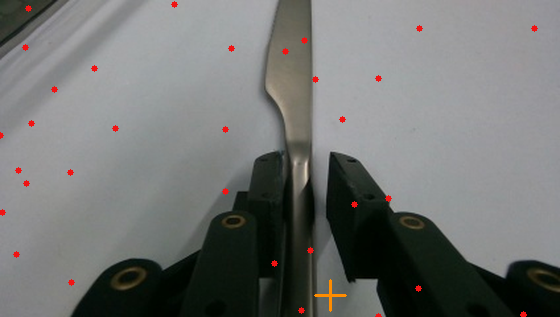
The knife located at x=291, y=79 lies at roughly 4.8 inches from the camera.
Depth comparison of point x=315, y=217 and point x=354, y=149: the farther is point x=354, y=149.
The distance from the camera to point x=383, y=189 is 4.6 inches.
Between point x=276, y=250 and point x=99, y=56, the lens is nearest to point x=276, y=250.
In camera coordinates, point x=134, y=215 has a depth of 4.3 inches.
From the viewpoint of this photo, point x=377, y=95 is 5.2 inches away.
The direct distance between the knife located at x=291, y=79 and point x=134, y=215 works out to 3.3 inches.
